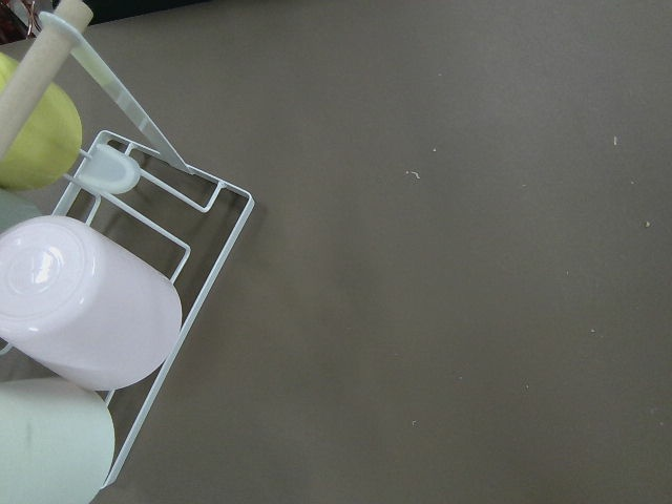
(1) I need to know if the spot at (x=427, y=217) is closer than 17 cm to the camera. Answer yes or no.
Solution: No
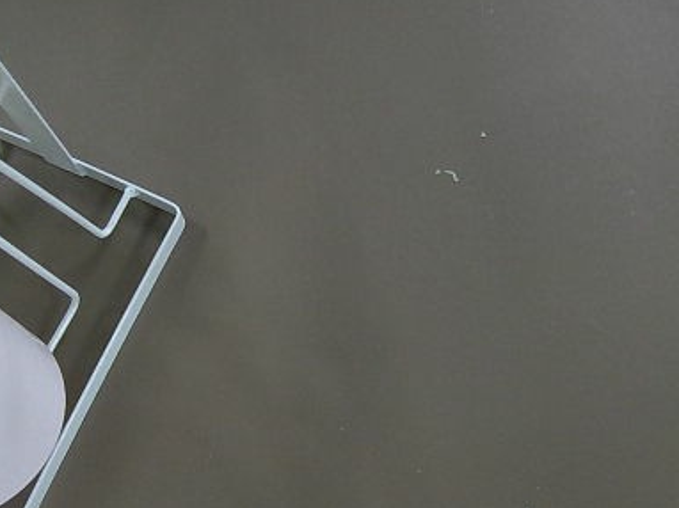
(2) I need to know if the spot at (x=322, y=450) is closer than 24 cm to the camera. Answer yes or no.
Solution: No
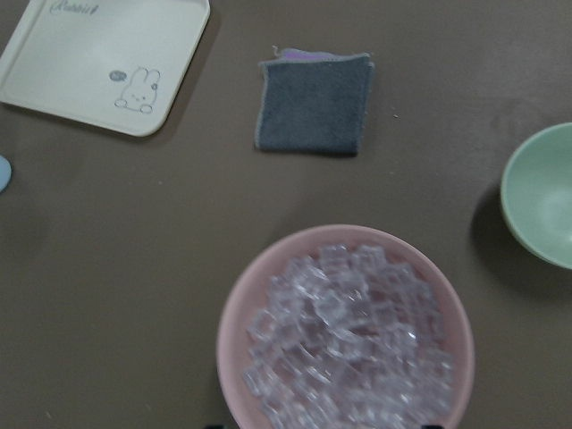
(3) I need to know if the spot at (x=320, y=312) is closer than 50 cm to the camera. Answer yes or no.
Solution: Yes
